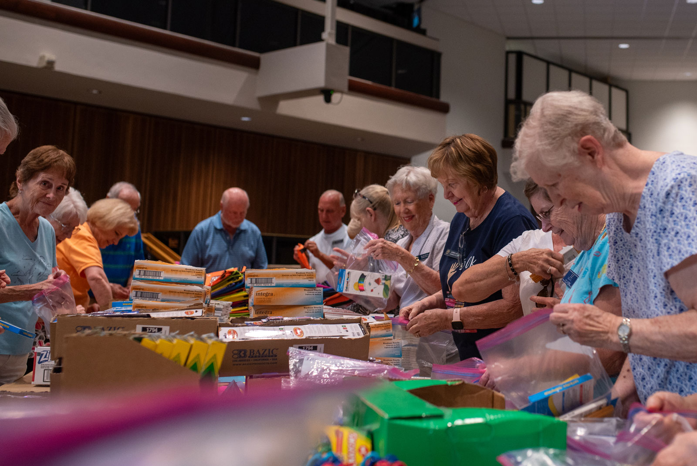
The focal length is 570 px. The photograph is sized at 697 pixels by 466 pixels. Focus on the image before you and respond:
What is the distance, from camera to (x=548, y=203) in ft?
6.23

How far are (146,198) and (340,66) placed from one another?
353 centimetres

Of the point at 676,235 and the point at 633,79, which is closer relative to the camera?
the point at 676,235

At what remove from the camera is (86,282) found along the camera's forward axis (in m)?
3.42

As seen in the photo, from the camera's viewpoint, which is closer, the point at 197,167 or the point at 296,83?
the point at 296,83

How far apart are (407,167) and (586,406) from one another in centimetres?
206

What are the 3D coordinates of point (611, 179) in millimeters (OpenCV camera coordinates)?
(563, -113, 1219)

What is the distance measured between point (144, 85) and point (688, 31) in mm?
9340

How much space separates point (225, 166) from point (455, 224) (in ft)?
23.5

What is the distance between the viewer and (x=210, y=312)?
6.47 feet

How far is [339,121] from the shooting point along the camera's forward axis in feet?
28.3

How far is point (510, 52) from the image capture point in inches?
461

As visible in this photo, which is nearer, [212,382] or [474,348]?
[212,382]

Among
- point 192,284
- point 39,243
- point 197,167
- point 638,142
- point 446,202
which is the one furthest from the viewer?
point 638,142

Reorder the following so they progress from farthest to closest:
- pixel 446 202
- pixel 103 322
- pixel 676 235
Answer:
1. pixel 446 202
2. pixel 103 322
3. pixel 676 235

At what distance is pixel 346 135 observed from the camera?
30.7 feet

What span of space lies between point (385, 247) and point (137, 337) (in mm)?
1620

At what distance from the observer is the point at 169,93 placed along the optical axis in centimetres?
711

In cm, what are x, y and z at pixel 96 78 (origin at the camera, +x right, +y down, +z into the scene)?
(-288, -177, 652)

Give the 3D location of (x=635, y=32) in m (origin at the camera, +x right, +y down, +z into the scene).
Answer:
(5.27, -3.67, 10.47)

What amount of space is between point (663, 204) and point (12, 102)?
7903 mm

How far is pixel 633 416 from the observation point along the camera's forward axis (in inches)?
39.4

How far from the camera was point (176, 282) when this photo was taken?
193 cm
